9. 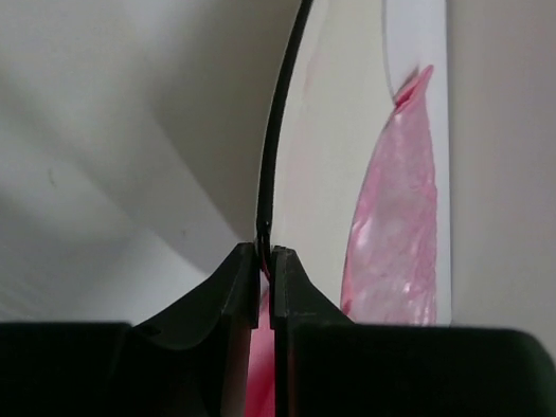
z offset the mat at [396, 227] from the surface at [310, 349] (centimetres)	41.7
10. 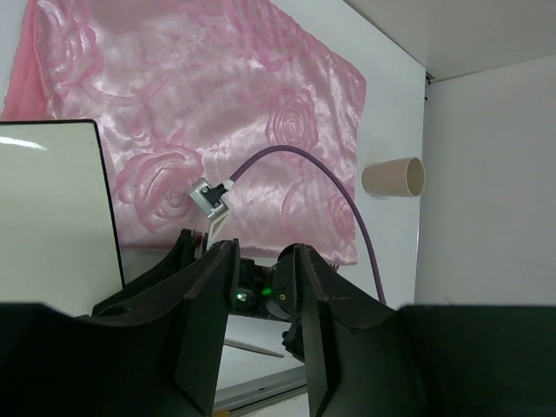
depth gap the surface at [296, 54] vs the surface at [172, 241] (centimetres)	13.8
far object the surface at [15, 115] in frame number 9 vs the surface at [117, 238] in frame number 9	surface at [117, 238] in frame number 9
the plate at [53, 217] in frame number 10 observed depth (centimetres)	31.2
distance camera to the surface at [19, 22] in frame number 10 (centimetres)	32.7
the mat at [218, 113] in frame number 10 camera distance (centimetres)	46.9
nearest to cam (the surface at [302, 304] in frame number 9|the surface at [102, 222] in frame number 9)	surface at [302, 304] in frame number 9
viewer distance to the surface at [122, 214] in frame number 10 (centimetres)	38.6
